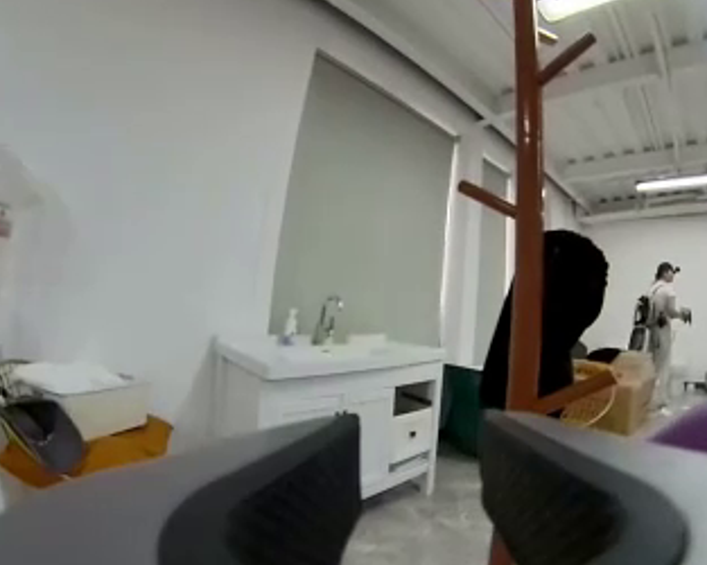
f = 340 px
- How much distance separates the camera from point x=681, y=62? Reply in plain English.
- The estimated depth of point x=681, y=62 from the camera is 126.4 cm.
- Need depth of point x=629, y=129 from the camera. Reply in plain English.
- The z-distance from the camera to point x=629, y=129 is 236.5 cm.
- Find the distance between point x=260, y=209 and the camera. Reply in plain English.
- From the lens, point x=260, y=209 is about 157.9 cm away.
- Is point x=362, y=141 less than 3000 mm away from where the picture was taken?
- Yes
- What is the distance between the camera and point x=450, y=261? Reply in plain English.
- From the viewpoint of this photo, point x=450, y=261 is 259.0 cm away.
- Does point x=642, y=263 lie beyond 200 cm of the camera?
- Yes
